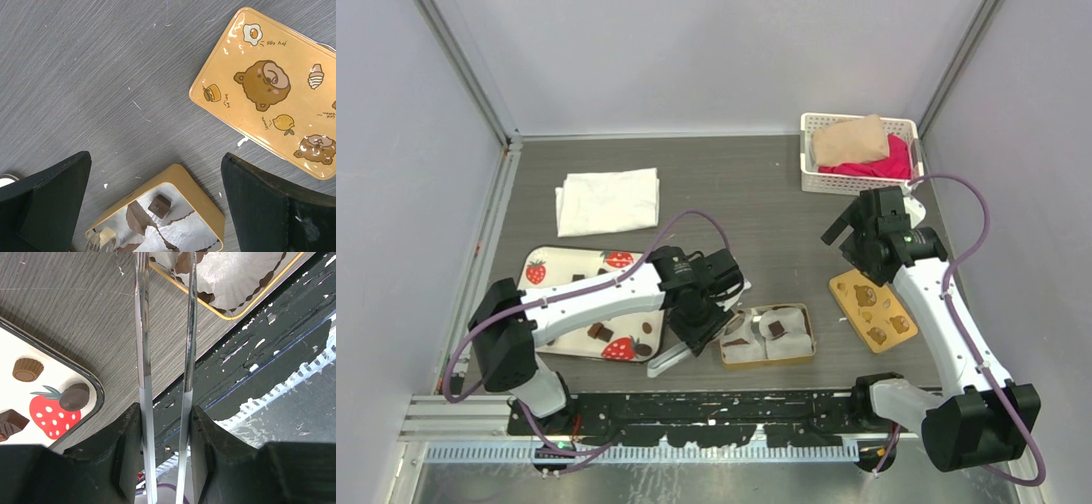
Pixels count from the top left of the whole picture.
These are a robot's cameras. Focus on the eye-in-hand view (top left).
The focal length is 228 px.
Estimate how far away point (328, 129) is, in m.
0.24
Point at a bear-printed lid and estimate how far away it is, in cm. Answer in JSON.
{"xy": [301, 121], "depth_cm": 24.5}
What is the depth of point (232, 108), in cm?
26.4
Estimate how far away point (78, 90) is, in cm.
33.8
